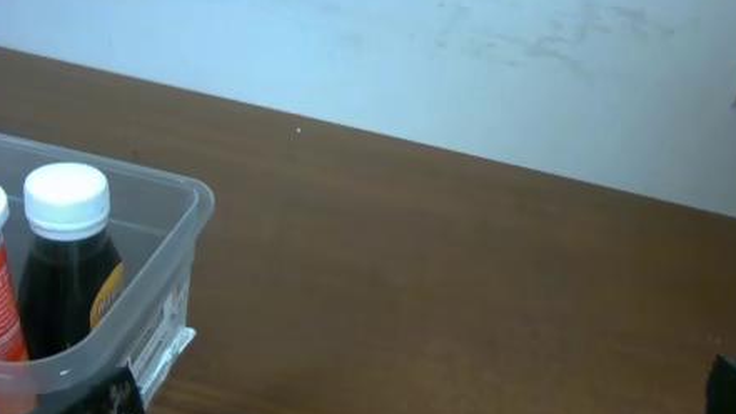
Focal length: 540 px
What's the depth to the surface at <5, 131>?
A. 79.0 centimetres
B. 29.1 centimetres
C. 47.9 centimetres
C.
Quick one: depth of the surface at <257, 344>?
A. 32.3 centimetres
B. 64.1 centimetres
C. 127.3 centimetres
A.
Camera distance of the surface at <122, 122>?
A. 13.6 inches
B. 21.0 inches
B.
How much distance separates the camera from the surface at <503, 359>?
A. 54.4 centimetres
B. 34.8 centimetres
B.
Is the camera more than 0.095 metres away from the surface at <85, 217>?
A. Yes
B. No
A.
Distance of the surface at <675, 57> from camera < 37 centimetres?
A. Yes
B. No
B.
